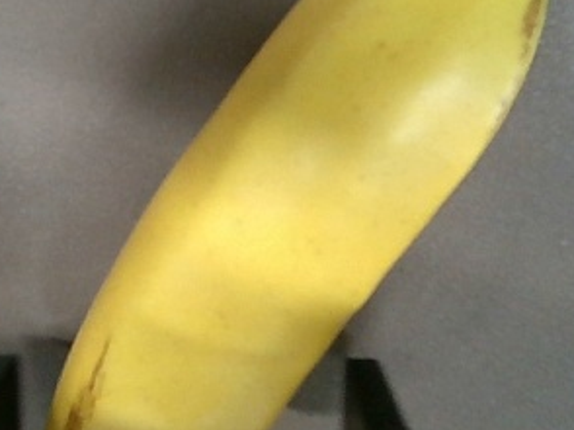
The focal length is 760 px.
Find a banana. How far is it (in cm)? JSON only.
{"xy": [387, 81], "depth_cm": 10.4}
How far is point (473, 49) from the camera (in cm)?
10.4
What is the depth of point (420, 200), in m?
0.110
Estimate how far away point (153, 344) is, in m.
0.117
